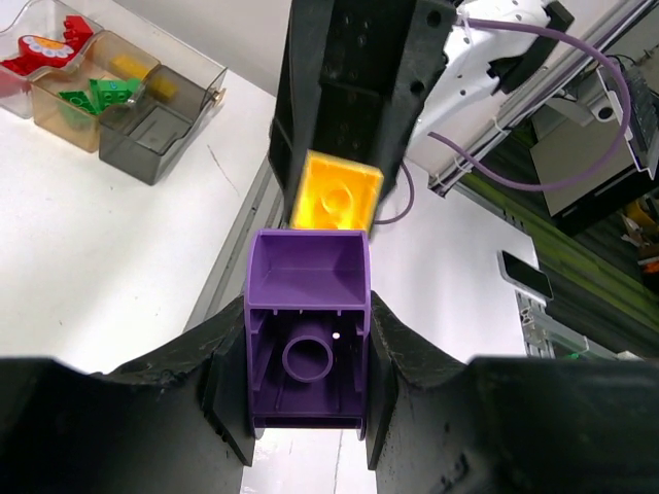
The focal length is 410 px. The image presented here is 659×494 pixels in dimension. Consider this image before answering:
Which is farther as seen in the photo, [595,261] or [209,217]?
[595,261]

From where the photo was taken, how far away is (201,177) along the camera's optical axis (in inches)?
22.64

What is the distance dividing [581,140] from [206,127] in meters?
3.882

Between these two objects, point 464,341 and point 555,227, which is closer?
point 464,341

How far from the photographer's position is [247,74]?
792 mm

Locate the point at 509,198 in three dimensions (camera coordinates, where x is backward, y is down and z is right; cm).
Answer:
(-327.7, -42.8, 146.2)

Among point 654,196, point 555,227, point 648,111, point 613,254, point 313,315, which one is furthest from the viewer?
point 654,196

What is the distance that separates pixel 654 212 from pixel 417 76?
5.616 m

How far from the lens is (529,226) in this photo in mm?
3199

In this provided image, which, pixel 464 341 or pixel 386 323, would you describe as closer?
pixel 386 323

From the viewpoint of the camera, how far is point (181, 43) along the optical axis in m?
0.713

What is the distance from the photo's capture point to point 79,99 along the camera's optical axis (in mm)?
507

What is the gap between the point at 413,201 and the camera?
2.592 feet

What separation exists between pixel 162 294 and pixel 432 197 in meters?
0.607

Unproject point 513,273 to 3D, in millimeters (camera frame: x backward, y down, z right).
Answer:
(-853, 48, 389)

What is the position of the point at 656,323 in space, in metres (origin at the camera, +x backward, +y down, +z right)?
(-3.462, 0.632, 2.831)

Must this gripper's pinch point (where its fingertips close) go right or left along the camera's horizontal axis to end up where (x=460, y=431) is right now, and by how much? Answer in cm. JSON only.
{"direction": "right", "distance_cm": 1.6}

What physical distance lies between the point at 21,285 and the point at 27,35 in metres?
0.338

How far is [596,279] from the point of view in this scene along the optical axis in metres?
3.328

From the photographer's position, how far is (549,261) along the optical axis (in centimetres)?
305.1

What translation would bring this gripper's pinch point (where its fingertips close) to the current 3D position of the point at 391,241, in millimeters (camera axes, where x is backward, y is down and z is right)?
(-569, -33, 116)

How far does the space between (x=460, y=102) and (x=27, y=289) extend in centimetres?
52.6

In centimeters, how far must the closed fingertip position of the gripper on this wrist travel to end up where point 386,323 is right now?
4.1

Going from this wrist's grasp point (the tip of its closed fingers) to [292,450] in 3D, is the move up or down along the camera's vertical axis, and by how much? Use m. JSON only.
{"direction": "down", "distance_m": 0.029}

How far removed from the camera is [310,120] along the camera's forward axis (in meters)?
0.195

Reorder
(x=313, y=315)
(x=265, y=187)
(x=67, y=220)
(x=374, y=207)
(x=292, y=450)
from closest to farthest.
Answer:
(x=292, y=450) → (x=313, y=315) → (x=374, y=207) → (x=67, y=220) → (x=265, y=187)

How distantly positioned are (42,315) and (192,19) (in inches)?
23.41
